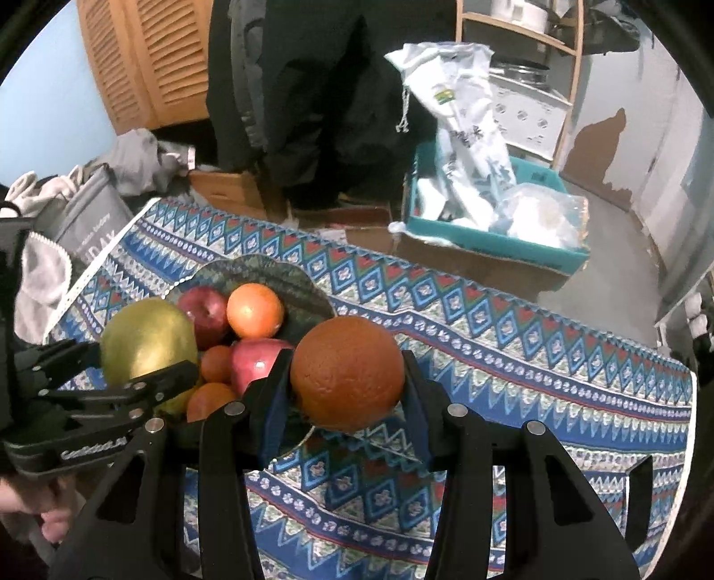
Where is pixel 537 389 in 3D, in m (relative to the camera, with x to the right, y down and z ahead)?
(0.214, 0.112, 0.236)

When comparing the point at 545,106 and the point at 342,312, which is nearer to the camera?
the point at 342,312

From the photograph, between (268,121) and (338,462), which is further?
(268,121)

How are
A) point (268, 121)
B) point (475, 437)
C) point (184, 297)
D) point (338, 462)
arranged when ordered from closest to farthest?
point (475, 437) → point (338, 462) → point (184, 297) → point (268, 121)

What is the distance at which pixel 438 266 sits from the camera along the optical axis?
18.78 inches

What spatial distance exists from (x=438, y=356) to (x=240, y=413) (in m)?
0.221

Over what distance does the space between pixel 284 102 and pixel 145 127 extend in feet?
2.401

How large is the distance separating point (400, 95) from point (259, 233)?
13.53 inches

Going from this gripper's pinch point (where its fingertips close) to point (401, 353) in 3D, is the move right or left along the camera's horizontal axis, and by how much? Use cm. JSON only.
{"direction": "right", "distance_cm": 2.0}

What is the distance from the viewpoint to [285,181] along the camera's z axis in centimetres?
53.4

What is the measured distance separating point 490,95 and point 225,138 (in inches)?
22.95

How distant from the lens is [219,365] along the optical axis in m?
0.245

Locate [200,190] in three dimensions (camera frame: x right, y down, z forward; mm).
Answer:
(-532, -361, 867)

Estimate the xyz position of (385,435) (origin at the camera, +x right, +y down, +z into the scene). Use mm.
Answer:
(35, 127, 214)

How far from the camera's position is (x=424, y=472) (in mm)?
199

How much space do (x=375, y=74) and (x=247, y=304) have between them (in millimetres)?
454

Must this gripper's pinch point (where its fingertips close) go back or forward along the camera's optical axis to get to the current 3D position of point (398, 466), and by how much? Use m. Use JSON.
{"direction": "forward", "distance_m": 0.070}

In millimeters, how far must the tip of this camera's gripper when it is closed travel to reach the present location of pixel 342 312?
183

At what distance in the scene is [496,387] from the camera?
0.242 meters

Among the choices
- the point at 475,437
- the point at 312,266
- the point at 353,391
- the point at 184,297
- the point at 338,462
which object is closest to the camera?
the point at 475,437

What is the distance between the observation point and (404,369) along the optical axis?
0.323ft

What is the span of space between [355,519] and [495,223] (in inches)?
18.84

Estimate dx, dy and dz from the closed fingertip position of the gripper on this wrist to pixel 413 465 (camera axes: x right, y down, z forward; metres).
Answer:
(0.059, 0.118, 0.072)

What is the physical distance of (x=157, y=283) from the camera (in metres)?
0.366

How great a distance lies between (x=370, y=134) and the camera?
496 mm

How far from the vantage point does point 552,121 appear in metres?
0.403

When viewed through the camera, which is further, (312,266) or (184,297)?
(312,266)
